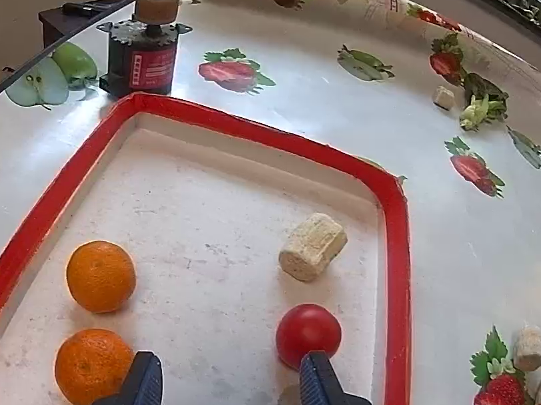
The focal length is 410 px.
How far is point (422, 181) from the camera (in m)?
0.33
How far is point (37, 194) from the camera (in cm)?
23.9
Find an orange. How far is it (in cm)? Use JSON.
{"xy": [92, 362], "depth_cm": 15.6}
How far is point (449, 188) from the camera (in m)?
0.34
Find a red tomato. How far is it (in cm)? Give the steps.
Pixel: (307, 326)
Edges: (276, 345), (337, 321)
Span in pixels = sqrt((337 - 276)**2 + (345 - 321)**2) = 66 px
Actual span ~ 3.2 cm
Depth = focal length * actual span / span in pixels = 410 * 3.2 / 66 = 19.9 cm
